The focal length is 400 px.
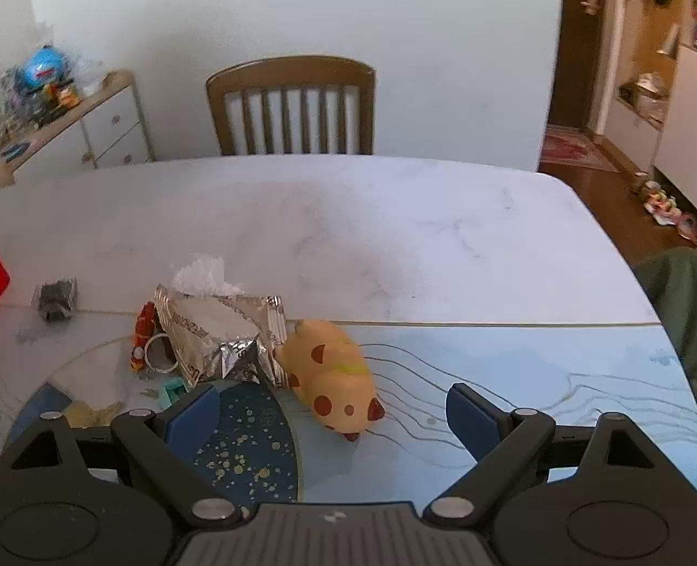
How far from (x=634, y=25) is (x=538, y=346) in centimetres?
280.4

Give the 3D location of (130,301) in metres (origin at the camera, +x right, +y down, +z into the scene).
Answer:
(-0.193, 0.016, 0.326)

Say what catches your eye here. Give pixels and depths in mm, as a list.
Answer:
- foil packet (218, 335): 240 mm
- spotted toy (332, 375): 219 mm

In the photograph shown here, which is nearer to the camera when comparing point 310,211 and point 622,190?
point 310,211

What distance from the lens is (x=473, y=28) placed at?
90.2 cm

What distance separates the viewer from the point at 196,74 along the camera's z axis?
1.010 m

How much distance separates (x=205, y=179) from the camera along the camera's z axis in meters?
0.481

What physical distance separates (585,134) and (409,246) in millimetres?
2828

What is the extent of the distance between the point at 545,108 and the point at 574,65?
1761 mm

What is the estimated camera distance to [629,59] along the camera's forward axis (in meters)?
1.899

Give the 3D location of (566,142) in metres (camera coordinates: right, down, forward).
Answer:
(1.443, -0.933, 2.309)

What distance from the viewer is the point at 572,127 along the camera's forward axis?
2.470 meters

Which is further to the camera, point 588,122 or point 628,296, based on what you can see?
point 588,122

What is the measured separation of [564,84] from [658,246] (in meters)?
1.386

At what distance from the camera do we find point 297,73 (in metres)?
0.908

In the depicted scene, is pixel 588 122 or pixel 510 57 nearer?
pixel 510 57

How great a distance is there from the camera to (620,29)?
181.2cm

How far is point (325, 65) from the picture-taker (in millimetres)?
884
